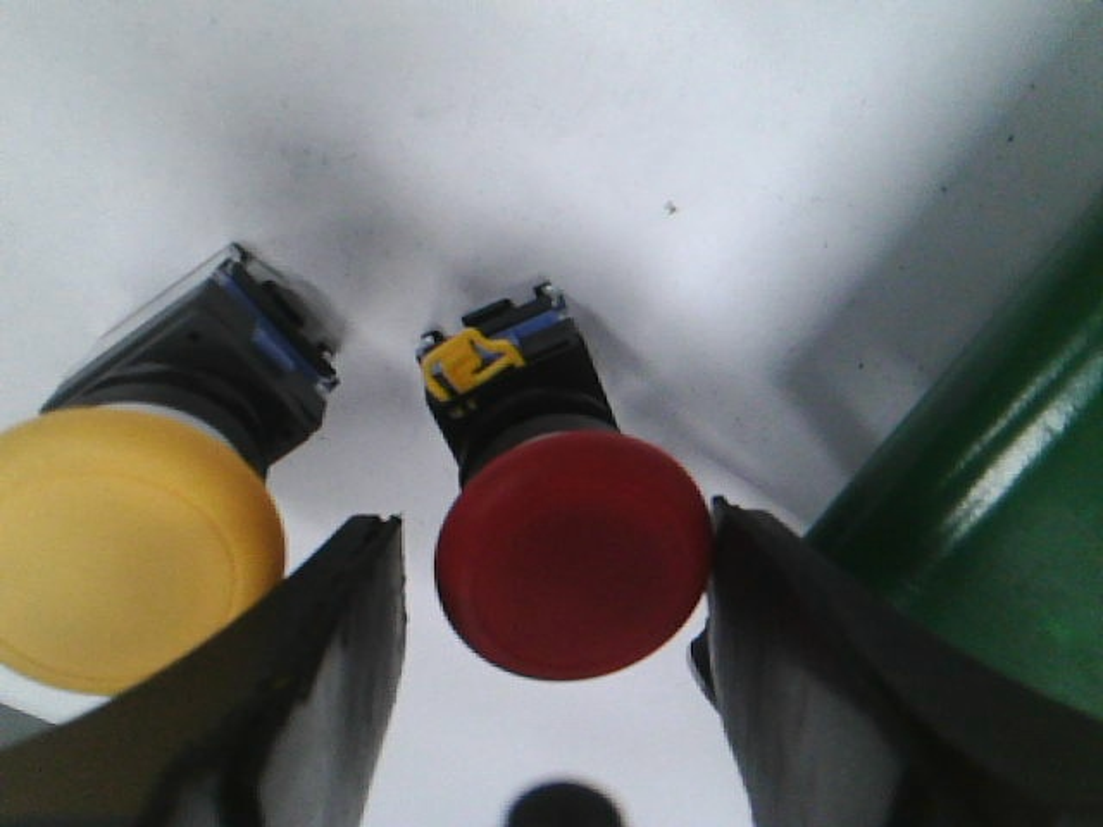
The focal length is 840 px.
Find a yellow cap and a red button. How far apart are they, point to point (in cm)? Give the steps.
Yellow cap: pixel (143, 533), depth: about 9.7 cm
Red button: pixel (576, 543), depth: about 11.5 cm
Difference across the image: about 5.0 cm
Depth difference = 11.5 - 9.7 = 1.8 cm
Straight-line distance = sqrt(difference across the image^2 + depth difference^2) = sqrt(5.0^2 + 1.8^2) = 5.3 cm
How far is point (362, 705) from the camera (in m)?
0.098
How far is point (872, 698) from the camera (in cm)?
7.5
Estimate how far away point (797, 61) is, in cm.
16.8
